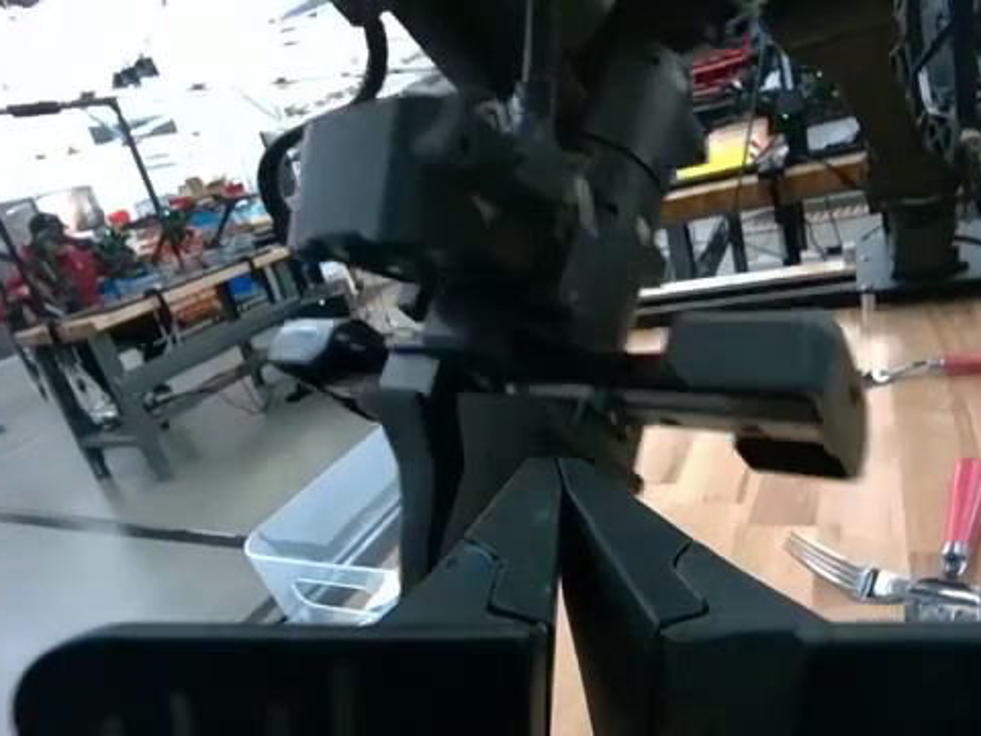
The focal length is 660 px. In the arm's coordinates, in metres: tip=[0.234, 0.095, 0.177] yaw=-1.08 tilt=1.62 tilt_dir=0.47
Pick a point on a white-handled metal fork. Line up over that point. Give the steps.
White-handled metal fork: at (871, 583)
Going straight down, the gripper lands: below the image
Gap right in the image ≈ 0.129 m
Gap up in the image ≈ 0.184 m
Image right, in the arm's axes = (cos(yaw), sin(yaw)) = (cos(-1.08), sin(-1.08)) = (0.471, -0.882)
Image up, in the arm's axes = (-sin(yaw), cos(yaw)) = (0.882, 0.471)
Move = gap right × image right + gap up × image up = 0.129 × (0.471, -0.882) + 0.184 × (0.882, 0.471) = (0.223, -0.027) m
New position = tip + move = (0.234, 0.095) + (0.223, -0.027) = (0.457, 0.068) m
Distance to move = √(0.223² + (-0.027)²) = 0.225 m
Already lined up (within 0.02 m)? 0.225 ≥ 0.02, so no
